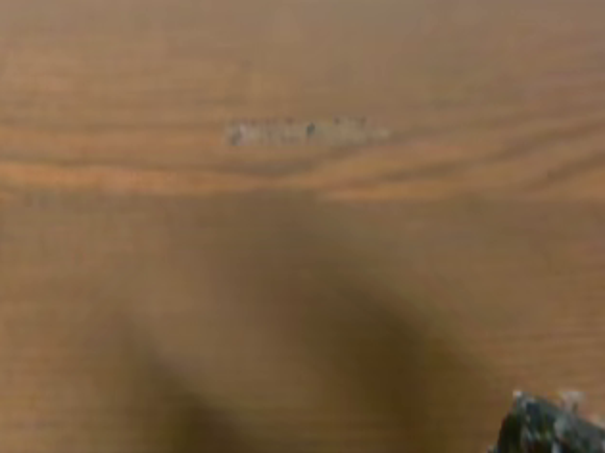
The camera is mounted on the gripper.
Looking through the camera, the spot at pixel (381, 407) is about 0.23 meters away.
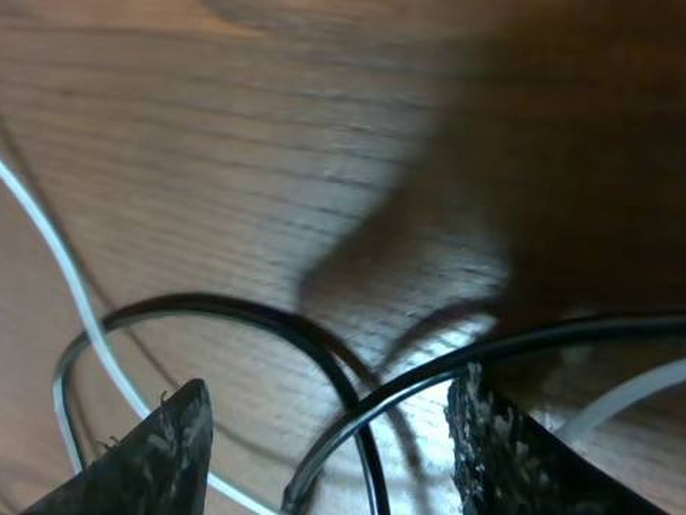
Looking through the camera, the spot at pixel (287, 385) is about 0.12 meters away.
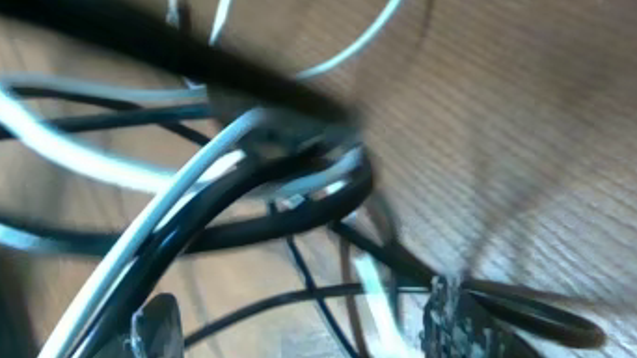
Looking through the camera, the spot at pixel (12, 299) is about 0.43 meters away.
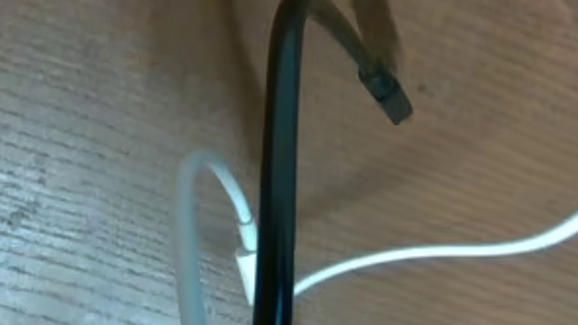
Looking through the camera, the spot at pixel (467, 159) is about 0.22 meters away.
